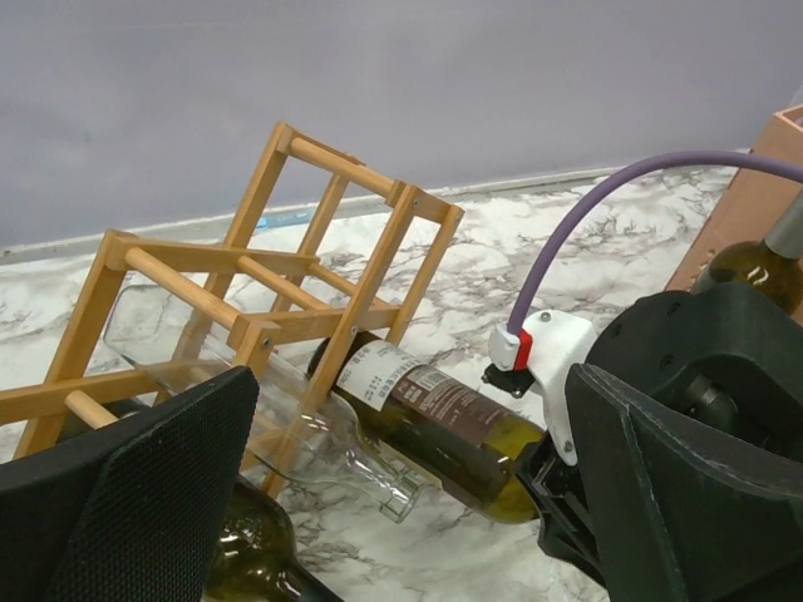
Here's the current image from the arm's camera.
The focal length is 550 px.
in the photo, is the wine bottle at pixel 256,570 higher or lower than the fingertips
lower
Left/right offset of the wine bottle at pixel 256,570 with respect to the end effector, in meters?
0.109 meters to the left
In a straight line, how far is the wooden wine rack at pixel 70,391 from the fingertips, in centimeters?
29.6 centimeters
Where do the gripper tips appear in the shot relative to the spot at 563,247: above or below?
below
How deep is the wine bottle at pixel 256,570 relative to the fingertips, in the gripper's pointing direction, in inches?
0.6 inches
